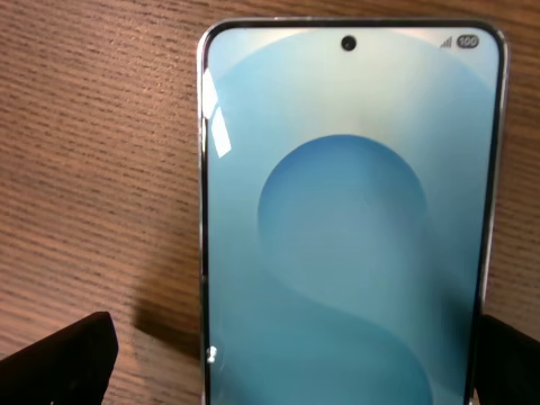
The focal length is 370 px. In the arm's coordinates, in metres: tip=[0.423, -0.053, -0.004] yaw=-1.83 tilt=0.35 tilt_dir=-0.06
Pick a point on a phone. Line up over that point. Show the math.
Phone: at (353, 105)
Where the gripper would land: (293, 333)
Offset right in the picture ≈ 0.014 m
Offset up in the picture ≈ 0.057 m
Picture right, in the arm's axes = (cos(yaw), sin(yaw)) = (cos(-1.83), sin(-1.83)) = (-0.256, -0.967)
Picture up, in the arm's axes = (-sin(yaw), cos(yaw)) = (0.967, -0.256)
Move = offset right × picture right + offset up × picture up = 0.014 × (-0.256, -0.967) + 0.057 × (0.967, -0.256) = (0.052, -0.028) m
New position = tip + move = (0.423, -0.053) + (0.052, -0.028) = (0.475, -0.081) m
Distance to move = √(0.052² + (-0.028)²) = 0.059 m
Lined up to begin with (within 0.02 m)? 0.059 ≥ 0.02, so no
